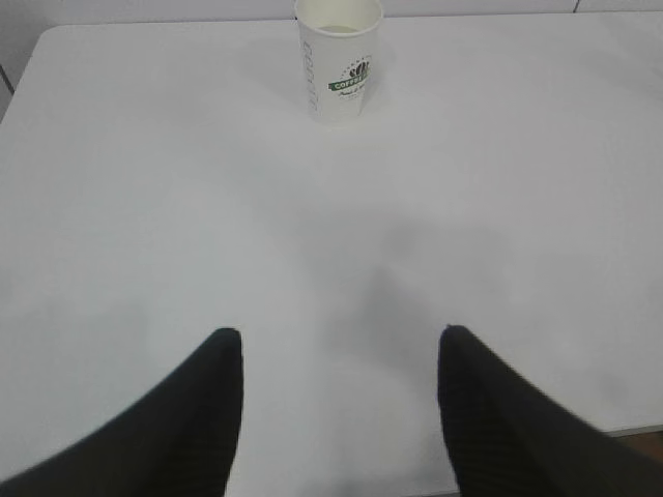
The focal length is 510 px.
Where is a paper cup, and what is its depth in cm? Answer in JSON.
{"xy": [339, 59], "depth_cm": 47.9}
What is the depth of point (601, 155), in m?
0.536
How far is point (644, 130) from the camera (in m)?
0.567
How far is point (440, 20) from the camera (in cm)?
71.0
